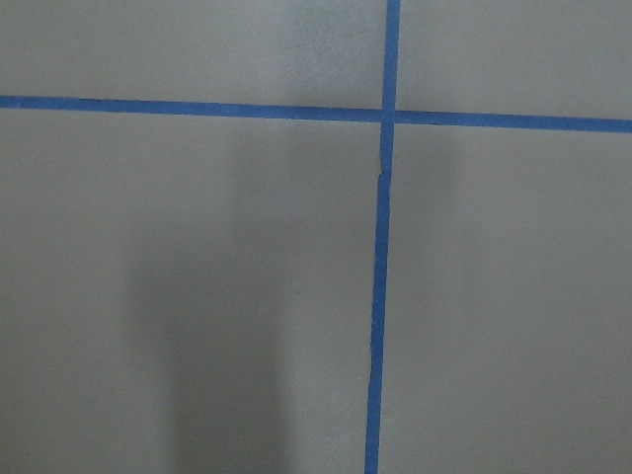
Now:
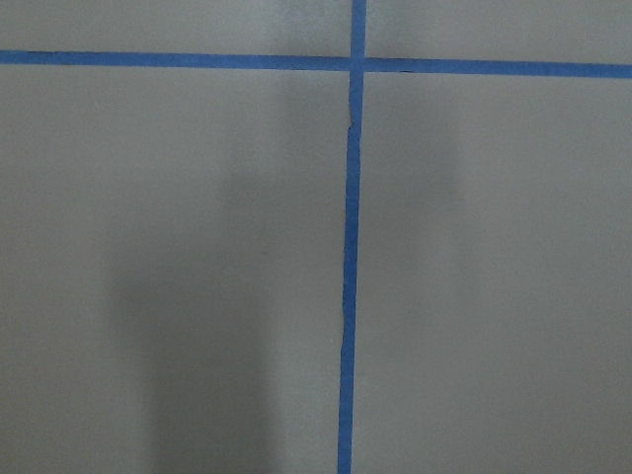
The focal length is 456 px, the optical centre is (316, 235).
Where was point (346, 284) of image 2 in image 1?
[373, 325]
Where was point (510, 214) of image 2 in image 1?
[532, 261]
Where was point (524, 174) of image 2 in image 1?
[547, 223]
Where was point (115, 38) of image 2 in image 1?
[160, 87]
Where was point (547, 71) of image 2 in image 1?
[569, 126]
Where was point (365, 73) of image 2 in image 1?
[396, 125]
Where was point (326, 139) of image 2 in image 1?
[357, 186]
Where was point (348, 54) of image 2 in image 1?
[379, 107]
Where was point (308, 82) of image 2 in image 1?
[341, 132]
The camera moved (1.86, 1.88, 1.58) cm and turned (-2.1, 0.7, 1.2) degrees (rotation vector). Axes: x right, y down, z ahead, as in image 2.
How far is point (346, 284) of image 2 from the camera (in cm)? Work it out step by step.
In image 1: (373, 325)
Lens distortion: small
Without the rotation = (373, 325) rotated by (2.1, -0.7, -1.2) degrees = (369, 306)
Shift in x = 369 − 346 = 23 px
Pixels from centre = 369 − 316 = 53 px
Depth = (focal length × move right − pixels from centre × move ahead) / shift = (456 × 1.86 − 53 × 1.58) / 23 = (848.16 − 83.74) / 23 = 764.42 / 23 = 33.2 cm
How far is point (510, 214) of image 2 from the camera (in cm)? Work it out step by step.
In image 1: (532, 261)
Lens distortion: small
Without the rotation = (532, 261) rotated by (2.1, -0.7, -1.2) degrees = (525, 240)
Shift in y = 240 − 214 = 26 px
Pixels from centre = 240 − 235 = 5 px
Depth = (focal length × move down − pixels from centre × move ahead) / shift = (456 × 1.88 − 5 × 1.58) / 26 = (857.28 − 7.9) / 26 = 849.38 / 26 = 32.7 cm
